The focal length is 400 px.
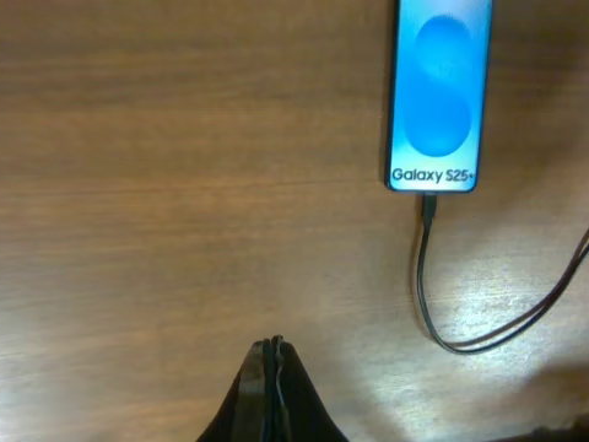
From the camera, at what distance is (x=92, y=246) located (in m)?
0.27

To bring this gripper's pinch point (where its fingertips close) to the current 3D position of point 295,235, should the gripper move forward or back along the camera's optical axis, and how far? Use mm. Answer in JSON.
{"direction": "forward", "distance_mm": 209}

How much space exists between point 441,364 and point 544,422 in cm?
13.4

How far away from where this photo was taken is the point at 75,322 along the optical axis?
10.92 inches

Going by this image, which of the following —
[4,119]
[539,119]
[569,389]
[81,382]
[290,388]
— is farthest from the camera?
[569,389]

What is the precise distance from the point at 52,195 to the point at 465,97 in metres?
0.31

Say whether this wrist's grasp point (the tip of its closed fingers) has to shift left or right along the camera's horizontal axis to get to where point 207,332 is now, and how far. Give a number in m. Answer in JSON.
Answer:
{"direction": "left", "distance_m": 0.061}

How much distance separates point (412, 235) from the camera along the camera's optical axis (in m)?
0.33

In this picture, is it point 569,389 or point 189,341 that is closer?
point 189,341

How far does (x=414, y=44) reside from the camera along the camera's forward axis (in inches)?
11.67

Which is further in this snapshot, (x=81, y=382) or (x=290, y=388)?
(x=81, y=382)

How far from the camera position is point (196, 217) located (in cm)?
28.6

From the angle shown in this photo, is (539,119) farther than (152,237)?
Yes

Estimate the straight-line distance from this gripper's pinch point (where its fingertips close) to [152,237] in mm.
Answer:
211

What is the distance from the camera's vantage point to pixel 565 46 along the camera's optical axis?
33.2cm

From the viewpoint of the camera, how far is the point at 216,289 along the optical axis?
297mm

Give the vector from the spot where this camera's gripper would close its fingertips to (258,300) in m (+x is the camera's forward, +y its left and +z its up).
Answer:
(0.210, 0.023, -0.027)

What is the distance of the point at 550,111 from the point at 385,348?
0.24 m

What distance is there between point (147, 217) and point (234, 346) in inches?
4.66

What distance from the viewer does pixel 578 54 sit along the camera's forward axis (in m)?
0.34

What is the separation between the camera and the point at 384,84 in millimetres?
303

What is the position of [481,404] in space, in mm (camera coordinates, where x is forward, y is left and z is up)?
(366, -169, -166)

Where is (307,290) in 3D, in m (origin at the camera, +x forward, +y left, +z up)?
(0.313, -0.010, -0.054)

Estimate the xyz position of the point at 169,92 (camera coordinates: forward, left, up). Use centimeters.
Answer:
(27.0, 8.6, 8.8)

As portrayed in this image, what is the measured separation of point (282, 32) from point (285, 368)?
261 millimetres

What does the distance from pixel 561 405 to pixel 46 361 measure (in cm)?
45.3

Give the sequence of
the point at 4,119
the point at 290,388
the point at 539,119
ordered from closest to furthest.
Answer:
the point at 290,388 → the point at 4,119 → the point at 539,119
